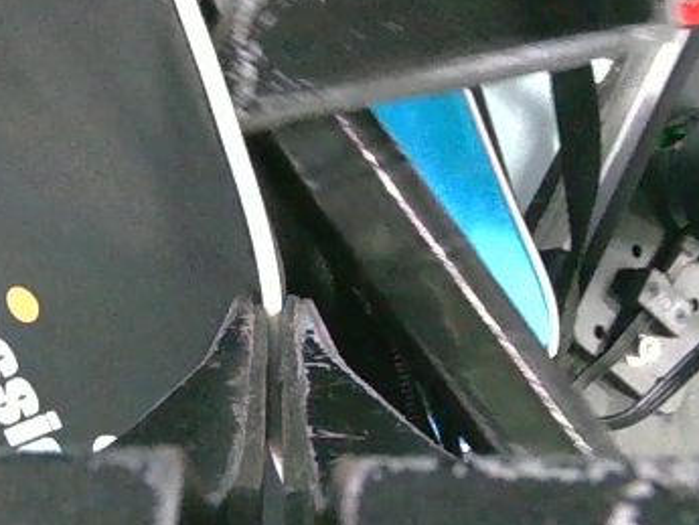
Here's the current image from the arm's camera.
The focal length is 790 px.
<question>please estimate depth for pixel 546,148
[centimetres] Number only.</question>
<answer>33.6</answer>
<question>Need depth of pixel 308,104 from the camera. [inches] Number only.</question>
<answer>5.4</answer>
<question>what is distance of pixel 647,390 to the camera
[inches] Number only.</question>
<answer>13.4</answer>
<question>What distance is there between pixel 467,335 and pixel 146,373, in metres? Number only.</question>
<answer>0.066</answer>
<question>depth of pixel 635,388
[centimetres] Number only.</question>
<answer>33.7</answer>
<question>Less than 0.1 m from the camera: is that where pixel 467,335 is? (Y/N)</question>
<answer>N.</answer>
